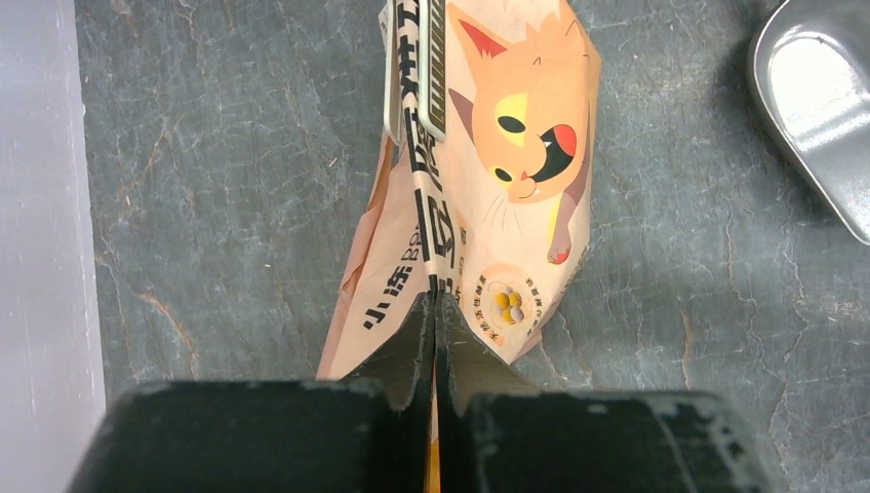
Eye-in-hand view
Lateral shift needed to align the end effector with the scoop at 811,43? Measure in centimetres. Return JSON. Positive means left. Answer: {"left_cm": -21.6}
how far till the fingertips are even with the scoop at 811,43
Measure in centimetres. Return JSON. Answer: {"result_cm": 17.1}
